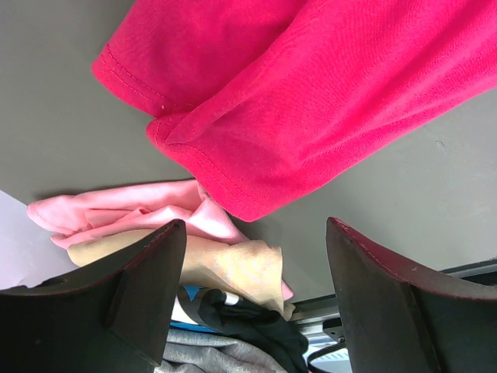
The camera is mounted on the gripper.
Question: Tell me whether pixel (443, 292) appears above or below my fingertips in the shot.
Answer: below

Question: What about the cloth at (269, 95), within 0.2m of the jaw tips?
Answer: yes

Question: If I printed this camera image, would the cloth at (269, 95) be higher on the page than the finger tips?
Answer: yes

